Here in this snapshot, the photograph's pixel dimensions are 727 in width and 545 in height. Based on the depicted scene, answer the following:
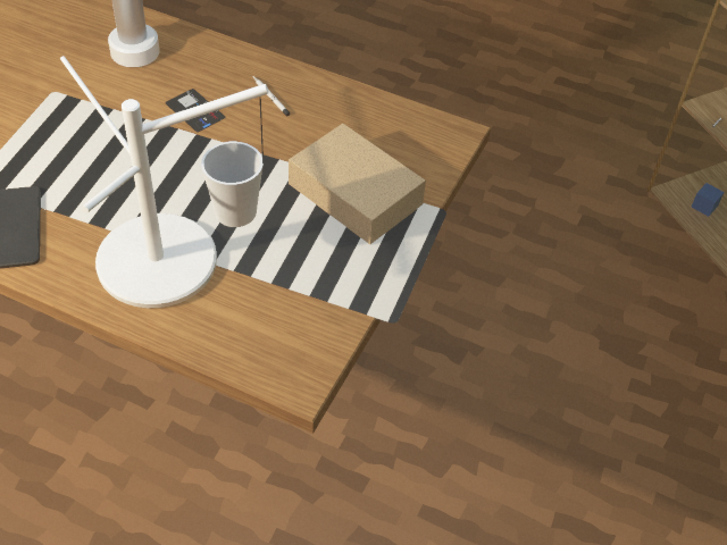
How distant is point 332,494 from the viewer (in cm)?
200.6

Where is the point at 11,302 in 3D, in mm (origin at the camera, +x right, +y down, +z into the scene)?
(-772, 66, 2267)

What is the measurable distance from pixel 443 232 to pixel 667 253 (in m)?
0.531

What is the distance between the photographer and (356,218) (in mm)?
1405

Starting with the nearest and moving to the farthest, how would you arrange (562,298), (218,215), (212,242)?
(218,215) < (212,242) < (562,298)

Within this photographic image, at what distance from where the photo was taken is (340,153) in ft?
4.782

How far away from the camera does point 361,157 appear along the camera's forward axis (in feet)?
4.774

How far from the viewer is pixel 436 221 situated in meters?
1.451

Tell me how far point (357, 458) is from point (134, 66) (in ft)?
2.917

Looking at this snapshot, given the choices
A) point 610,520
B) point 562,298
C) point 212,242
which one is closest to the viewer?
point 212,242

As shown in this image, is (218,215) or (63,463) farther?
(63,463)

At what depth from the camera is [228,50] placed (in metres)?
1.671

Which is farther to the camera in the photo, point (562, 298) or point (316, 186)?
point (562, 298)

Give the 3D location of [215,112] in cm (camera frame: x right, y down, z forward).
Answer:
(-22.6, -24.3, 157.4)

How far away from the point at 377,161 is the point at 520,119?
135.4 centimetres

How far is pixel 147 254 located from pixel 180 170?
17.5 centimetres

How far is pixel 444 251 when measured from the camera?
2417 mm

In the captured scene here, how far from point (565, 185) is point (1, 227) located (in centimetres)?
154.6

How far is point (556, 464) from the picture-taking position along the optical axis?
2.069 meters

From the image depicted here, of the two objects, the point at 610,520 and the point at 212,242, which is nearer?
the point at 212,242

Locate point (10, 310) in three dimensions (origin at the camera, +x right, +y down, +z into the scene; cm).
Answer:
(-76.9, 8.3, 225.3)

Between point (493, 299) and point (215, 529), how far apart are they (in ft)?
2.659

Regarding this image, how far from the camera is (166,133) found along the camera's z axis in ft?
5.056
